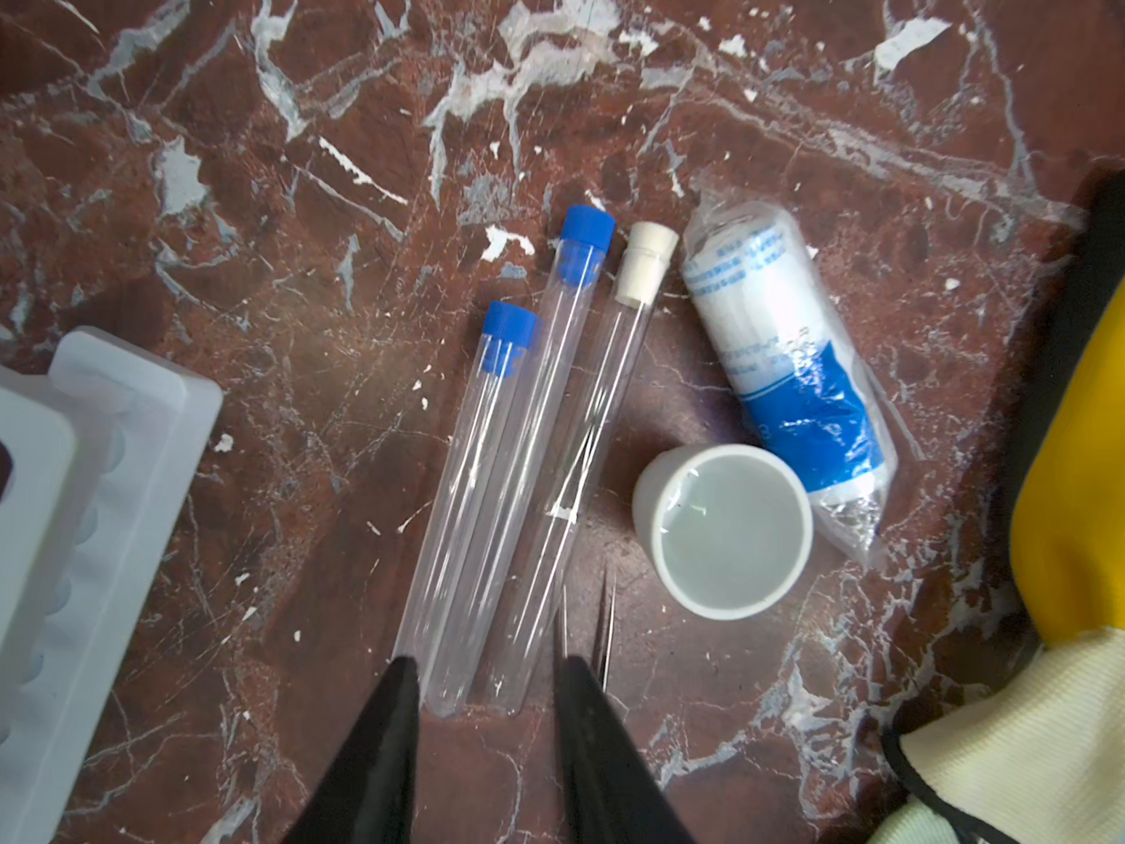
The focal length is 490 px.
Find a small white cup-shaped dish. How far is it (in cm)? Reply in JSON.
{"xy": [723, 530], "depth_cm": 15.0}
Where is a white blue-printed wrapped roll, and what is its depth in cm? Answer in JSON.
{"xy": [784, 365], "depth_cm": 14.0}
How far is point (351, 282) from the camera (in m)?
0.158
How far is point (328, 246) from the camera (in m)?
0.157
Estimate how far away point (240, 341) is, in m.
0.157
